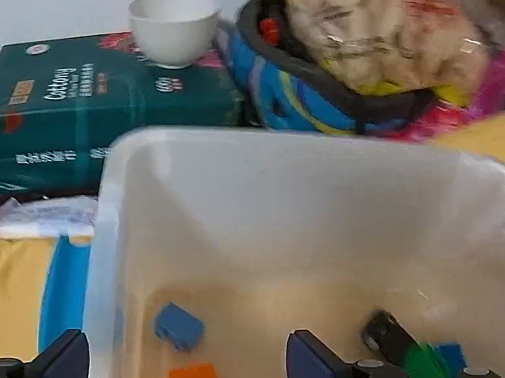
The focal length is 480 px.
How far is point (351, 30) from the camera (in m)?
0.436
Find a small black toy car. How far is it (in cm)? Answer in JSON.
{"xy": [386, 333], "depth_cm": 33.0}
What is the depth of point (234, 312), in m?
0.358
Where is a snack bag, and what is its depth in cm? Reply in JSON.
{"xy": [376, 11], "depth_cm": 43.4}
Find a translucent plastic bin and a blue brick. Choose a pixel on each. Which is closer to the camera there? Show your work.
Translucent plastic bin: pixel (317, 186), depth ≈ 29.5 cm
Blue brick: pixel (178, 325), depth ≈ 33.7 cm
Comparison: 29.5 < 33.7
Answer: translucent plastic bin
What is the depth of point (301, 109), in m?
0.471
